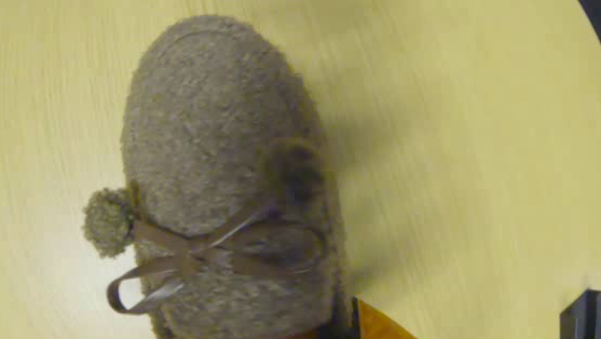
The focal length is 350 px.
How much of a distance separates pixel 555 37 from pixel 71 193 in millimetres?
431

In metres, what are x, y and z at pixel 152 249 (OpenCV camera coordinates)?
(-0.049, 0.029, 0.106)

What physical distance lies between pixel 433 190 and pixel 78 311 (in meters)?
0.221

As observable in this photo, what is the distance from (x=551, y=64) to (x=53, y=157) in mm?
398

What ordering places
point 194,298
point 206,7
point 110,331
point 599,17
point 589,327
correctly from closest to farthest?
point 194,298, point 110,331, point 206,7, point 589,327, point 599,17

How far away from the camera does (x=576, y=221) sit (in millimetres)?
242

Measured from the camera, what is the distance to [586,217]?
248 mm

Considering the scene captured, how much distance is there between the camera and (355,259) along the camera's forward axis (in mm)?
186

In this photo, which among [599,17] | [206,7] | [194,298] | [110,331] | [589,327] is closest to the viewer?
[194,298]

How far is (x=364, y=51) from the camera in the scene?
209 millimetres

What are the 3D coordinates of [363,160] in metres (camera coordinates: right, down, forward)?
(0.035, -0.006, 0.197)

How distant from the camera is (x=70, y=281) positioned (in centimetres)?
14.7

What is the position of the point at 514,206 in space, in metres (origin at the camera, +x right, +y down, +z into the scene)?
(0.154, 0.031, 0.222)

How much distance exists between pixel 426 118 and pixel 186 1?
0.567ft

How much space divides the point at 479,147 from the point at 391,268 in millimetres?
113

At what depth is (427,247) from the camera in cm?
19.9

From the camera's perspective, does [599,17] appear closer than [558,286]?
No

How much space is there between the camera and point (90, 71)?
0.166m

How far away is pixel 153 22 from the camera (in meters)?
0.179

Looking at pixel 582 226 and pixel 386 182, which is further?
pixel 582 226

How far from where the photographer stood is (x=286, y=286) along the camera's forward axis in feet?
0.339

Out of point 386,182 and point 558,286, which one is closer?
point 386,182

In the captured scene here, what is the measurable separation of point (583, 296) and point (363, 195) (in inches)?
10.37
